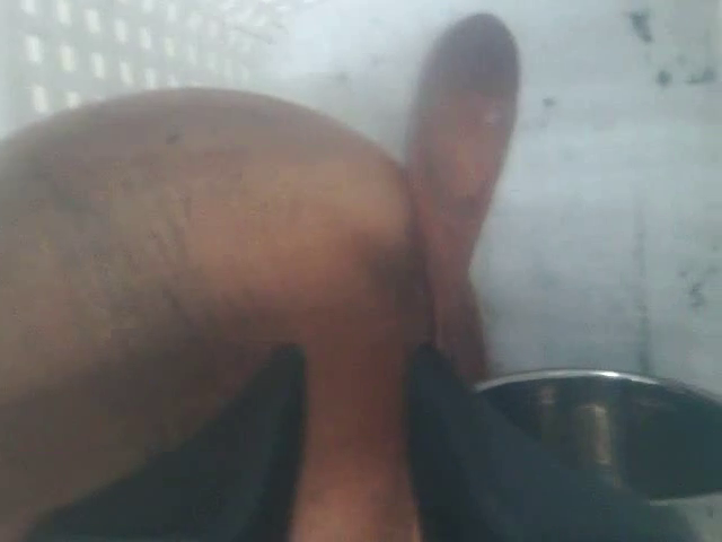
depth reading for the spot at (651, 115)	0.145 m
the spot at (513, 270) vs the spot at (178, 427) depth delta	0.062 m
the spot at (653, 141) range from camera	0.146 m
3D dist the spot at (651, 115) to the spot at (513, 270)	0.054 m
